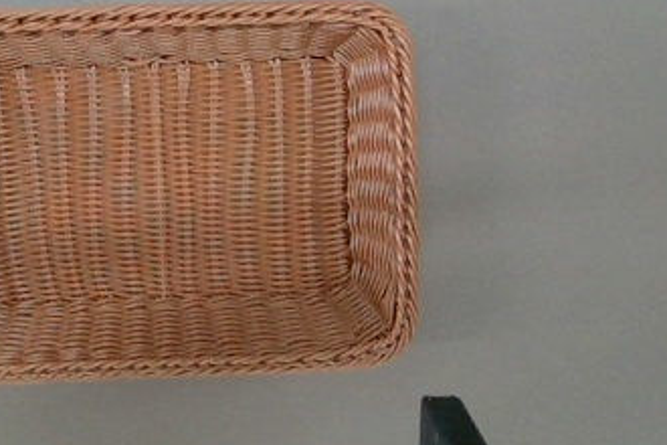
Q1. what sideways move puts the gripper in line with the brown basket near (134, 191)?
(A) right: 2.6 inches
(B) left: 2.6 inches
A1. (B) left: 2.6 inches

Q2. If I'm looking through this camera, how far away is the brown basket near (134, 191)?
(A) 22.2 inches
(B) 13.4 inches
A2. (A) 22.2 inches

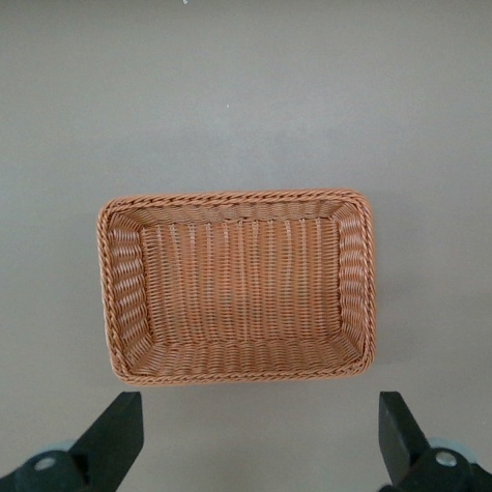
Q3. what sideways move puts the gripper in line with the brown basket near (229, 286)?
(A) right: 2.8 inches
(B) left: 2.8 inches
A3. (B) left: 2.8 inches

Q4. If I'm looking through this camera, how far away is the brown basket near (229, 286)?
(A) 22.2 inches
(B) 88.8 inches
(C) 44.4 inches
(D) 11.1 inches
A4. (A) 22.2 inches

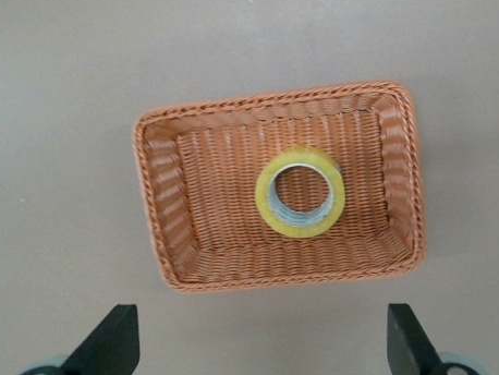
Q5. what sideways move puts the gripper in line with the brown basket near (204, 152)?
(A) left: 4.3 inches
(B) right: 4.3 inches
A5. (A) left: 4.3 inches

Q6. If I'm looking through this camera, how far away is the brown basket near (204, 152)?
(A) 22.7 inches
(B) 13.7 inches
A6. (A) 22.7 inches

